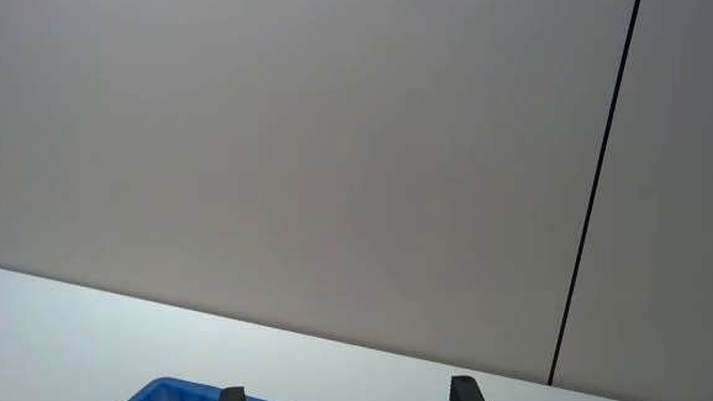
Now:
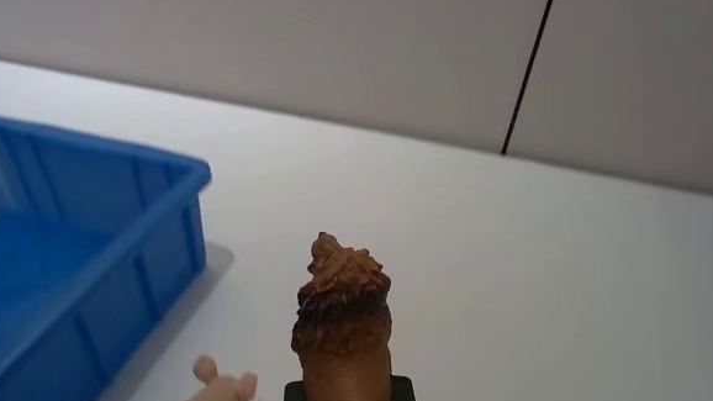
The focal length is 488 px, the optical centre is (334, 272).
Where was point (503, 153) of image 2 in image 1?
[550, 384]
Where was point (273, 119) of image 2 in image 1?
[356, 353]
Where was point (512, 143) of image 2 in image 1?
[556, 377]
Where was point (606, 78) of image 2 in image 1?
[628, 331]
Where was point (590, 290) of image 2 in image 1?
out of view
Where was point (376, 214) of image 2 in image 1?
out of view
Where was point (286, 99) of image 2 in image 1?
[365, 335]
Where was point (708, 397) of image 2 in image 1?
out of view
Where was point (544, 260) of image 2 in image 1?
out of view
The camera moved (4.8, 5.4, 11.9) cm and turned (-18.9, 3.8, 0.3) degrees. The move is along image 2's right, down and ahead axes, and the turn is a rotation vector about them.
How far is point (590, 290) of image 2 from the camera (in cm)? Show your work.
Same point in image 1: out of view, so can't triangulate
Depth ≈ 32.5 cm
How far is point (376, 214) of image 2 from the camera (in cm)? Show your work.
Same point in image 1: out of view, so can't triangulate
Depth ≈ 38.2 cm
